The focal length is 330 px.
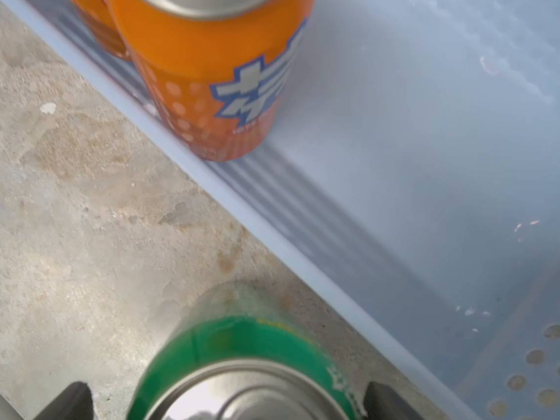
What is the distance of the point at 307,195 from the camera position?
19.6cm

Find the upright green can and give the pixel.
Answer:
(244, 347)

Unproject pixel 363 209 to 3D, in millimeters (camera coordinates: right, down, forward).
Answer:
(46, 0, 200)

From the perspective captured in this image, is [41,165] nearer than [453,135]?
Yes

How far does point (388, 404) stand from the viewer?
0.089 m

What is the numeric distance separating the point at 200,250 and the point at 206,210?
0.86 inches

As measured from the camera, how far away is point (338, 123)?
0.202 meters

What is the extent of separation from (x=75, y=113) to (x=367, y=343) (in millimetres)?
213

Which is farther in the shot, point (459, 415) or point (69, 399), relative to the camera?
point (459, 415)

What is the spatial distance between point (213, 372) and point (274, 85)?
0.091 metres

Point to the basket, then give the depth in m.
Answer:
(434,125), 0.210 m

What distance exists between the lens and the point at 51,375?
0.561 feet

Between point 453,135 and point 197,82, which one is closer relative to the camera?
point 197,82

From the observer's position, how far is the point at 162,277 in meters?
0.184

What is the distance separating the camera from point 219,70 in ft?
0.307

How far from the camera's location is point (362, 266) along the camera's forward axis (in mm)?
196

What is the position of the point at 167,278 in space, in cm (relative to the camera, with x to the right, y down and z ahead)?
(-6.6, 3.8, 18.4)

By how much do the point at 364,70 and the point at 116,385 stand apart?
0.732ft

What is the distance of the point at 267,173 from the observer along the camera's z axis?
7.64 inches
